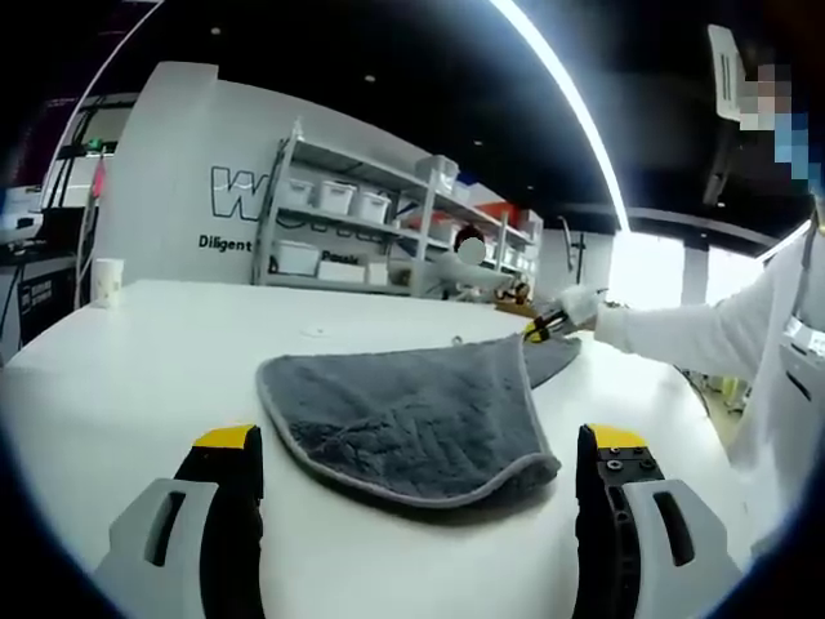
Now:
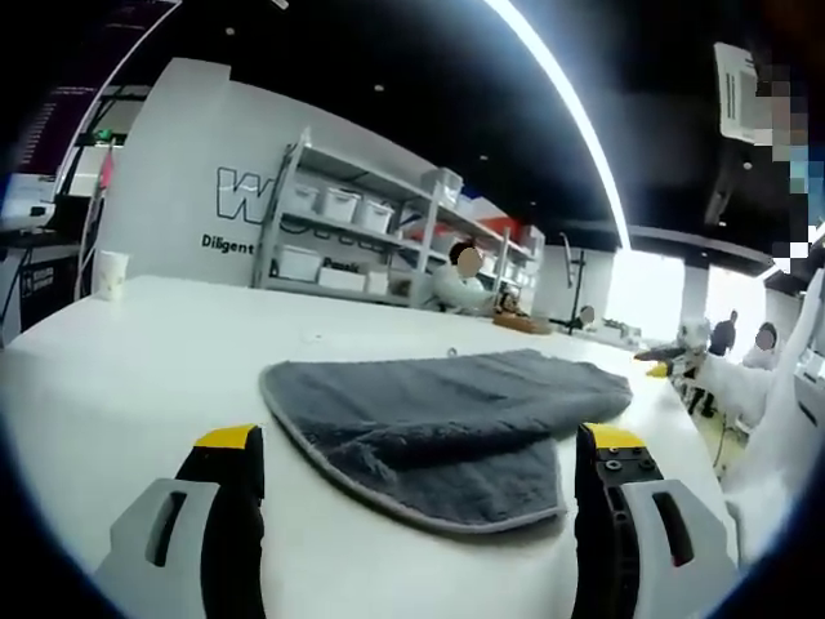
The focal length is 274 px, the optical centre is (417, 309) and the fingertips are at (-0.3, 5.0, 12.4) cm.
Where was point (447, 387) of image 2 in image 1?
[451, 376]
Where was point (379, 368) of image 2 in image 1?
[380, 359]
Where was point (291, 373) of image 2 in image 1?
[289, 367]
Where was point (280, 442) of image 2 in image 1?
[275, 441]
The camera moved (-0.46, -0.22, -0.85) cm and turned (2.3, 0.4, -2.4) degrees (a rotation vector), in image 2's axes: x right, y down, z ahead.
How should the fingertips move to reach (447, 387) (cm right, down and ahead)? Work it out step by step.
In image 1: (451, 376)
Lens distortion: small
Corrected for the turn = (451, 376) rotated by (-2.3, -0.4, 2.4) degrees = (446, 389)
Shift in y = 389 - 387 = 2 px, too small to triangulate
Estimated depth: about 31.9 cm
Right of the camera: about 3.6 cm
Down from the camera: about 9.4 cm
From the fingertips = (right, down, depth) - fingertips = (3.6, 9.4, 31.9) - (-0.3, 5.0, 12.4) = (3.9, 4.4, 19.5) cm
Between the fingers? no
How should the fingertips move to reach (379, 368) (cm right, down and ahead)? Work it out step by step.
In image 1: (380, 359)
Lens distortion: small
Corrected for the turn = (380, 359) rotated by (-2.3, -0.4, 2.4) degrees = (375, 369)
Shift in x = 375 - 379 = -4 px, too small to triangulate
Estimated depth: about 34.1 cm
Right of the camera: about -4.9 cm
Down from the camera: about 7.5 cm
From the fingertips = (right, down, depth) - fingertips = (-4.9, 7.5, 34.1) - (-0.3, 5.0, 12.4) = (-4.6, 2.5, 21.7) cm
Between the fingers? no
